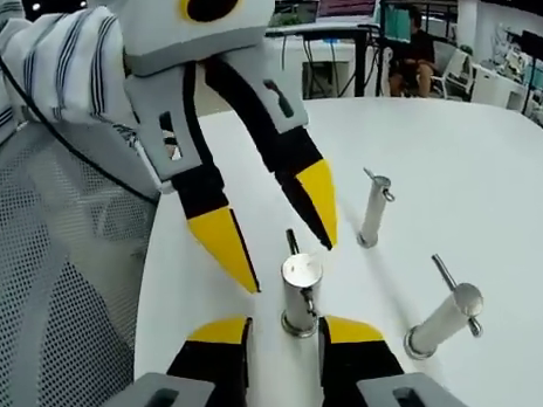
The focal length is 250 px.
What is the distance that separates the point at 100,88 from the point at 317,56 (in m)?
1.943

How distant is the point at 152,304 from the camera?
169 millimetres

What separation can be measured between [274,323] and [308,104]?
439 millimetres

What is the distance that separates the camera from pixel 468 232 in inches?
7.47

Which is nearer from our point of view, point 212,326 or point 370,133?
point 212,326

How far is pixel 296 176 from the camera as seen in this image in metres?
0.125

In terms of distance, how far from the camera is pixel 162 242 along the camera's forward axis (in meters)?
0.220

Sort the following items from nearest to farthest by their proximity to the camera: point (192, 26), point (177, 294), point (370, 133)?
point (192, 26)
point (177, 294)
point (370, 133)

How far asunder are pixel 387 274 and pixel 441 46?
8.646 ft

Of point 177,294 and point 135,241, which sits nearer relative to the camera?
point 177,294

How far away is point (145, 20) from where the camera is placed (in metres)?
0.069

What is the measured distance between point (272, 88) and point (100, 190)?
0.656 ft

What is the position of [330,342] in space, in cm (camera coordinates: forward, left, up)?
(8.1, -2.2, -5.2)

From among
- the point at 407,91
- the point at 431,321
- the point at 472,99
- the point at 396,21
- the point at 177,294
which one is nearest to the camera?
the point at 431,321

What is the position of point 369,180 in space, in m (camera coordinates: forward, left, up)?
(0.265, -0.111, 0.026)

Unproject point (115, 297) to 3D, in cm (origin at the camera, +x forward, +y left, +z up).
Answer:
(17.9, 14.1, -8.4)

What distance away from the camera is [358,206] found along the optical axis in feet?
0.770

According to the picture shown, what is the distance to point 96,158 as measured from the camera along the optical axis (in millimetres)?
212

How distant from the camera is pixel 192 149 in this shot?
11.1cm

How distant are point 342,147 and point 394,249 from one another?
17.9cm

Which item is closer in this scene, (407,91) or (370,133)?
(370,133)

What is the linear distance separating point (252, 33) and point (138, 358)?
21.9 centimetres

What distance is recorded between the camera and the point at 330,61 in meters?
1.824
